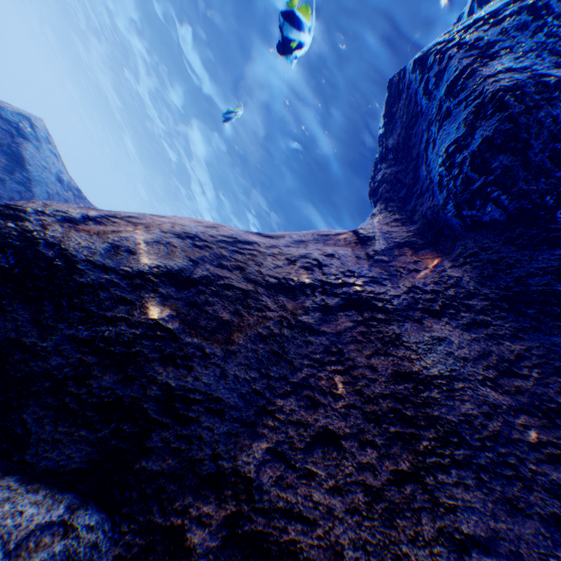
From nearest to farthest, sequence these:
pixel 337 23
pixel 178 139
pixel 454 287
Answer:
1. pixel 454 287
2. pixel 337 23
3. pixel 178 139

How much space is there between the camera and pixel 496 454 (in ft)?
5.28

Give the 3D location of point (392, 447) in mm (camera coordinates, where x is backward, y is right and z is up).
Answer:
(-1724, 687, -1026)

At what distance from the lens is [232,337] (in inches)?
78.5

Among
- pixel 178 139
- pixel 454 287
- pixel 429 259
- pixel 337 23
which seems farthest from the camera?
pixel 178 139

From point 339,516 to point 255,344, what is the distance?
109cm

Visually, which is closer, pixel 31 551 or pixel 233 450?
pixel 31 551

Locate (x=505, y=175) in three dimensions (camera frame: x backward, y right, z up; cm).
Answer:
(-210, 168, 78)

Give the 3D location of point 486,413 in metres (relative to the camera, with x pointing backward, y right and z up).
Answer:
(-1.74, 1.28, -0.82)

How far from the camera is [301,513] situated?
154cm

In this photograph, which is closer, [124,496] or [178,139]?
[124,496]

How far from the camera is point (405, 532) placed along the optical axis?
144cm

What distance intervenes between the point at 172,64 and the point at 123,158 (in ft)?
103

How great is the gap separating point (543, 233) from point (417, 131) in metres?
1.64

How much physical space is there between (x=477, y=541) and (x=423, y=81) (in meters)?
3.54

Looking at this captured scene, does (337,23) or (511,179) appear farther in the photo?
(337,23)

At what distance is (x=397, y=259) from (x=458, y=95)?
144 cm

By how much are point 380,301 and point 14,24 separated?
9403 cm

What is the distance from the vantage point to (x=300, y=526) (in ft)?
4.92

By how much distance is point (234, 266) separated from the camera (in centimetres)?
231

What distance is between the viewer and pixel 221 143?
15758 mm

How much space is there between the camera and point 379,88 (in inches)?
294

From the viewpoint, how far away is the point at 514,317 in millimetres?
1969
